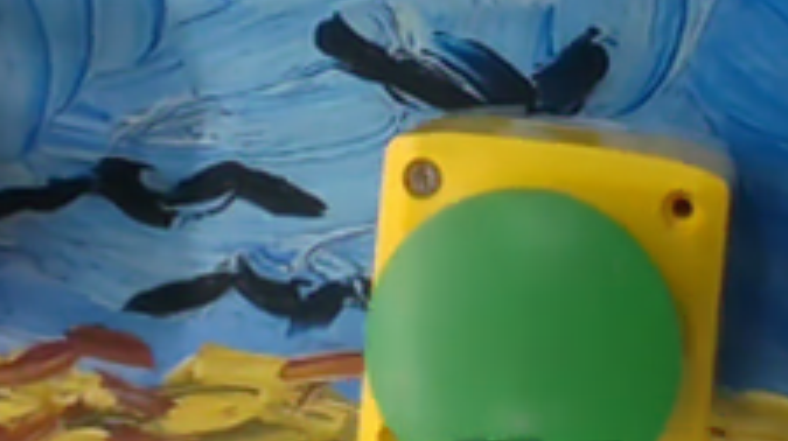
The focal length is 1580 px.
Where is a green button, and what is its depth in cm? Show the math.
Position in the image: (520, 313)
Edges: (370, 316), (678, 326)
Apparent size = sqrt((678 - 370)^2 + (326 - 316)^2) = 308 px
Actual size ≈ 5.8 cm
Distance from the camera = focal length * actual size / apparent size = 1580 * 5.8 / 308 = 29.8 cm
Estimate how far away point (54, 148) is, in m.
0.39
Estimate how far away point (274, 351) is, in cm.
38.7
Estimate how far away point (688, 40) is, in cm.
37.1
